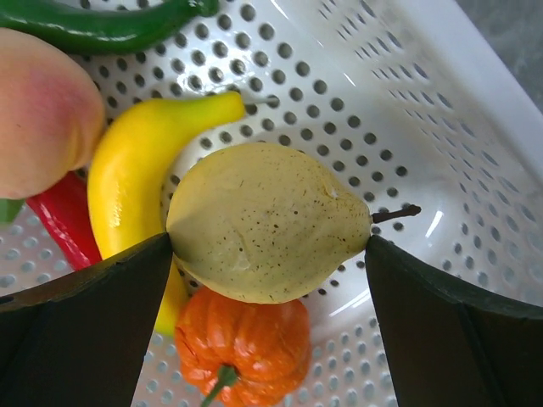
distance camera to the surface at (242, 331): 6.7 inches
the surface at (451, 27) observed depth: 2.9 inches
less depth (the surface at (320, 354) vs the surface at (282, 307)): The surface at (282, 307)
lens-to-surface at (288, 94) distance: 6.5 inches
the surface at (321, 33) depth (from camera): 5.9 inches
the surface at (330, 355) z-depth: 7.9 inches
